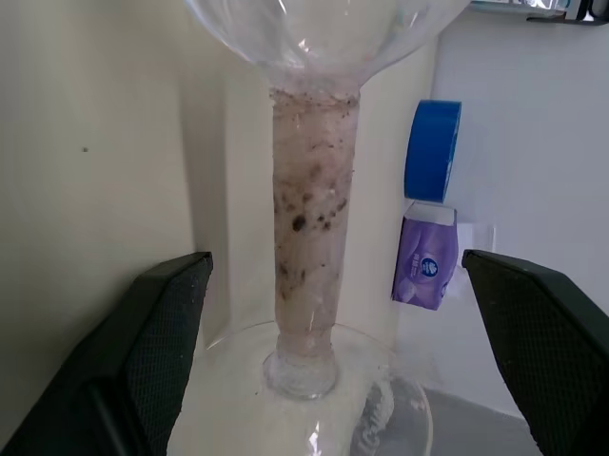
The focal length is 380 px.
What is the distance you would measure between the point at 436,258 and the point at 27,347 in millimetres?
459

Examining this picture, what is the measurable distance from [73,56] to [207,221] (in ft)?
0.165

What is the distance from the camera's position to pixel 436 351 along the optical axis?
62.2 cm

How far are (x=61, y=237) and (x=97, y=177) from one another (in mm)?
13

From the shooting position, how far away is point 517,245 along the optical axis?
530 millimetres

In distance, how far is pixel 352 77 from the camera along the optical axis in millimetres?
76

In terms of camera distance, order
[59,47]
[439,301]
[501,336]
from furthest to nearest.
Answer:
[439,301] > [501,336] > [59,47]

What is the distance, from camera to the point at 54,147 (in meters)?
0.063

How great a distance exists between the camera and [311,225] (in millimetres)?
81

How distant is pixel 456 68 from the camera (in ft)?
1.632

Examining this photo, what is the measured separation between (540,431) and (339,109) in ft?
0.243

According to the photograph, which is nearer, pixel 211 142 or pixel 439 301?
pixel 211 142

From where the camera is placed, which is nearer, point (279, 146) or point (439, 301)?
point (279, 146)

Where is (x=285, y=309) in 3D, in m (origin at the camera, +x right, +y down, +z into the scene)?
(-0.003, 0.020, 0.091)

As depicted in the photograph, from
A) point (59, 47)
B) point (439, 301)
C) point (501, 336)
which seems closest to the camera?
point (59, 47)

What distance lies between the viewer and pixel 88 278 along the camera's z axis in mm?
73

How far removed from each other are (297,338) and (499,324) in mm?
47

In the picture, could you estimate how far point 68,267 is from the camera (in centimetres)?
6.9

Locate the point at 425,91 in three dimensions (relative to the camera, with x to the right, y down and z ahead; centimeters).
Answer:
(16.0, -17.4, 47.1)

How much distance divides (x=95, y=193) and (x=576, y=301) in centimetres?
9.1

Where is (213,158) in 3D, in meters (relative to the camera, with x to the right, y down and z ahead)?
(-0.023, -0.019, 0.100)

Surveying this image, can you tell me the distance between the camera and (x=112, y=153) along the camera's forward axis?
0.073 m

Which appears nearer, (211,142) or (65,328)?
(65,328)
